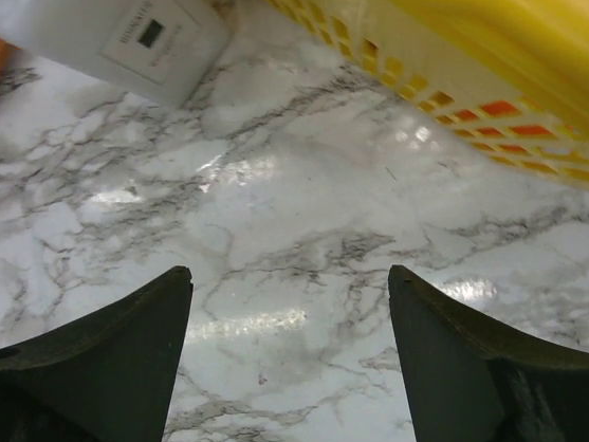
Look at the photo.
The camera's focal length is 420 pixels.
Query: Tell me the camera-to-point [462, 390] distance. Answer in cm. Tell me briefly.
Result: The camera sees point [462, 390] at a depth of 8.0 centimetres.
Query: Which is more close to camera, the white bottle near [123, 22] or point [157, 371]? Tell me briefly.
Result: Between the white bottle near [123, 22] and point [157, 371], the lens is nearest to point [157, 371].
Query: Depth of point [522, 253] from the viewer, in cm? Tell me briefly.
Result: The distance from the camera to point [522, 253] is 29.7 centimetres.
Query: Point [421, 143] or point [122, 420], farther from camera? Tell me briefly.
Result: Out of point [421, 143] and point [122, 420], the one further from the camera is point [421, 143].
